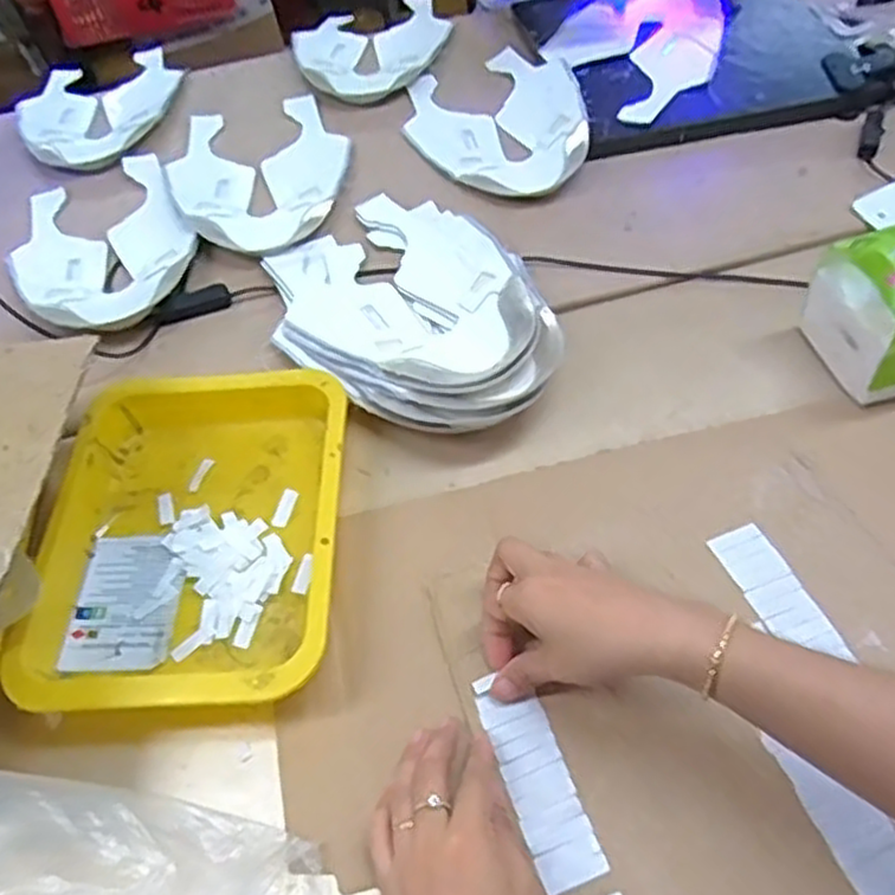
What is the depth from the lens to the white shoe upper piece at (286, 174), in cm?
82.5
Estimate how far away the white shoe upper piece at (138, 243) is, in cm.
76.6
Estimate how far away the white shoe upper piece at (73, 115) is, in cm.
92.7
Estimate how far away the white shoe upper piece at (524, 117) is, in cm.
85.2
